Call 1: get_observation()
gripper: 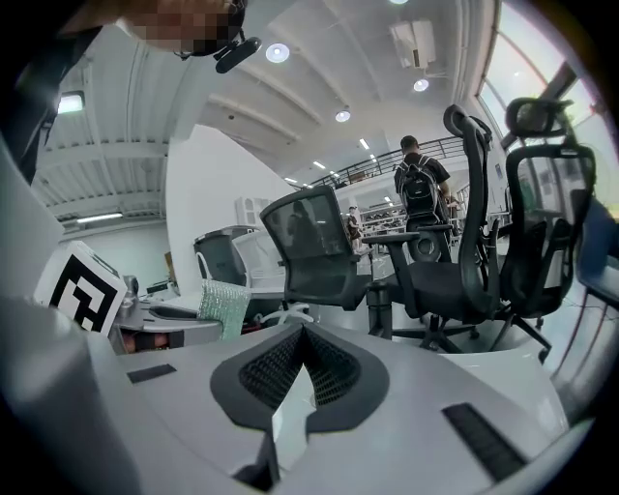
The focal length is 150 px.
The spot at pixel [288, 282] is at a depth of 0.914m.
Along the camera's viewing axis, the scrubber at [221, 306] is 0.175m out.
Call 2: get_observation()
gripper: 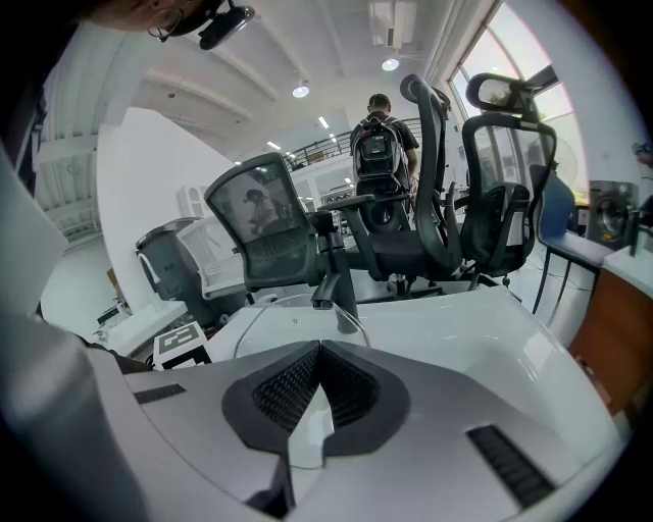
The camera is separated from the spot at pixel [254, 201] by 0.624m.
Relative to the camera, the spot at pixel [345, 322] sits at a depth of 0.268m.
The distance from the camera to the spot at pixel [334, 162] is 5.214m.
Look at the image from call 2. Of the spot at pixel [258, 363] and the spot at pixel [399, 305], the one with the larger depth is the spot at pixel [399, 305].
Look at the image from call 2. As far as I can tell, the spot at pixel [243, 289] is 0.976m from the camera.
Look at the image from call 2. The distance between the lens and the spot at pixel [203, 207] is 2.199m.
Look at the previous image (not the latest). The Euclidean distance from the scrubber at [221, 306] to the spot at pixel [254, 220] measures 2.922m.
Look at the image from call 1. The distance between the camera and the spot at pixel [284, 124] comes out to 4.549m.
